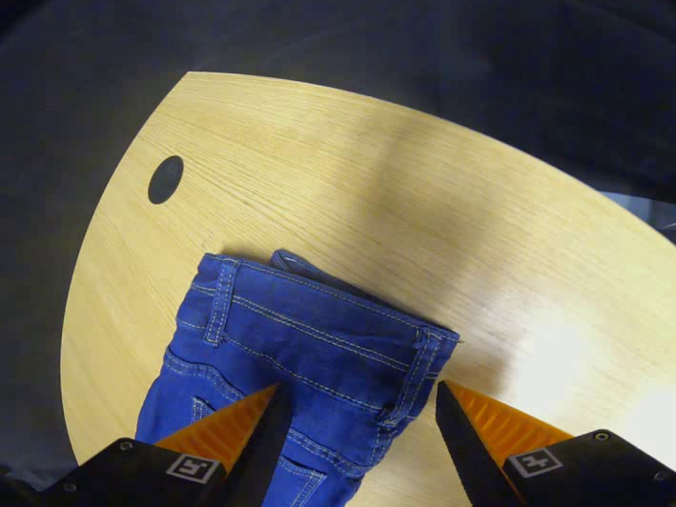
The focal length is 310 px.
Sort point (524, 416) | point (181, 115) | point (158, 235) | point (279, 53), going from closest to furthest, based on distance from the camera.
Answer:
point (524, 416), point (158, 235), point (181, 115), point (279, 53)

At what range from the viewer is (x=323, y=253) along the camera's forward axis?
0.193 metres

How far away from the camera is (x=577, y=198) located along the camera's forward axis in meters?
0.143

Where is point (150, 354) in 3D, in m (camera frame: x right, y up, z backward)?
(-0.183, -0.108, -0.239)

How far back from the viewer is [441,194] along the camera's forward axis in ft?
0.571

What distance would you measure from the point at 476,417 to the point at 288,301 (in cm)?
12.4

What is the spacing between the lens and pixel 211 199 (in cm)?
24.1

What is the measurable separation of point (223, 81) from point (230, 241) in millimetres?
236

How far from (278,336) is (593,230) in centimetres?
20.7

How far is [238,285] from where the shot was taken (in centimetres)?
18.8

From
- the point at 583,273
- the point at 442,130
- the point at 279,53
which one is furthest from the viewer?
the point at 279,53

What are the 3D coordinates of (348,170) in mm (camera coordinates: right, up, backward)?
(7, 65, -200)

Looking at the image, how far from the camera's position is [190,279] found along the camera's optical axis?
0.761 ft

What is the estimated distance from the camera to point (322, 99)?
0.225 meters

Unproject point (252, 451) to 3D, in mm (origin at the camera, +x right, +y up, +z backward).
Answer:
(-32, -79, -84)

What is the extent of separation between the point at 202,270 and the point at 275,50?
0.398m

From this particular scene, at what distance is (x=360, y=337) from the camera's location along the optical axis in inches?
6.25

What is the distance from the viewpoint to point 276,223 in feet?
0.691

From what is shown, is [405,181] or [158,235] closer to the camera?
[405,181]

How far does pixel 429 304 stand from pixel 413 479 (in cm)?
13.2

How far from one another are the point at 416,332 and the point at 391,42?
0.485 m

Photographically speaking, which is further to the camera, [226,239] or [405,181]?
[226,239]
